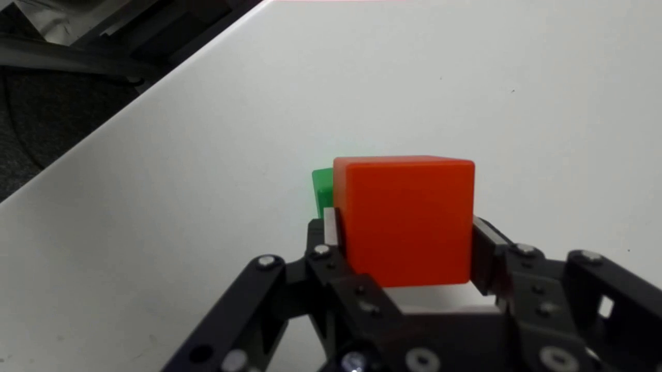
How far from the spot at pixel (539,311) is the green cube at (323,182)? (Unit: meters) approx 0.132 meters
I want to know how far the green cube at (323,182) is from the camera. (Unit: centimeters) 20.2 centimeters.
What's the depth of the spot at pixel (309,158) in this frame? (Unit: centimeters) I'd say 22.8 centimeters.
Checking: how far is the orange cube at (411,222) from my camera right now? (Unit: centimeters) Estimated at 14.3 centimeters.
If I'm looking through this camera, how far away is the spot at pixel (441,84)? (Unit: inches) Its depth is about 8.8 inches.
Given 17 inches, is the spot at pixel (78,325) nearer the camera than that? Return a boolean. true
